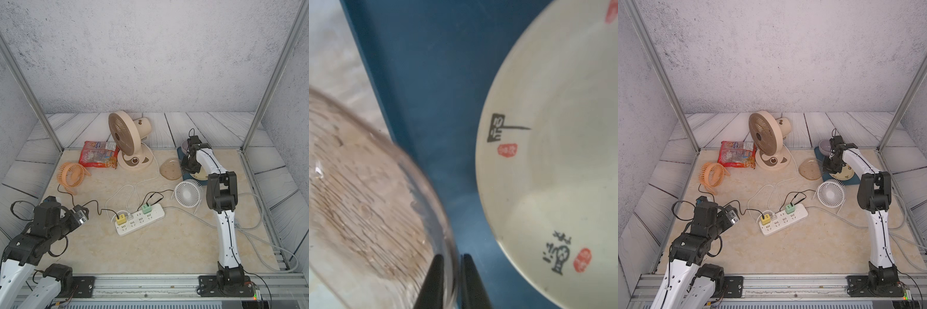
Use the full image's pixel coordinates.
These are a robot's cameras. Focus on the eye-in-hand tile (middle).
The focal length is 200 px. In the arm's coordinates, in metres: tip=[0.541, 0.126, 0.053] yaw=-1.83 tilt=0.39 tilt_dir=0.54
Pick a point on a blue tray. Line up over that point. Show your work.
Blue tray: at (417, 48)
Where the gripper would land: (467, 220)
Offset right in the image ≈ -0.028 m
Offset up in the image ≈ 0.093 m
Image right, in the arm's axes = (cos(yaw), sin(yaw)) = (cos(-1.83), sin(-1.83)) = (-0.256, -0.967)
Image up, in the arm's axes = (-sin(yaw), cos(yaw)) = (0.967, -0.256)
Move = offset right × image right + offset up × image up = -0.028 × (-0.256, -0.967) + 0.093 × (0.967, -0.256) = (0.097, 0.003) m
Target = tip + move = (0.541, 0.126) + (0.097, 0.003) = (0.638, 0.129) m
Distance to move = √(0.097² + 0.003²) = 0.097 m
Already lined up (within 0.02 m)? 0.097 ≥ 0.02, so no
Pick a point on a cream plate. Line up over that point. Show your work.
Cream plate: at (617, 140)
Where the gripper would land: (467, 220)
Offset right in the image ≈ 0.068 m
Offset up in the image ≈ 0.052 m
Image right, in the arm's axes = (cos(yaw), sin(yaw)) = (cos(-1.83), sin(-1.83)) = (-0.256, -0.967)
Image up, in the arm's axes = (-sin(yaw), cos(yaw)) = (0.967, -0.256)
Move = offset right × image right + offset up × image up = 0.068 × (-0.256, -0.967) + 0.052 × (0.967, -0.256) = (0.033, -0.079) m
Target = tip + move = (0.541, 0.126) + (0.033, -0.079) = (0.574, 0.047) m
Distance to move = √(0.033² + (-0.079)²) = 0.086 m
Already lined up (within 0.02 m)? 0.086 ≥ 0.02, so no
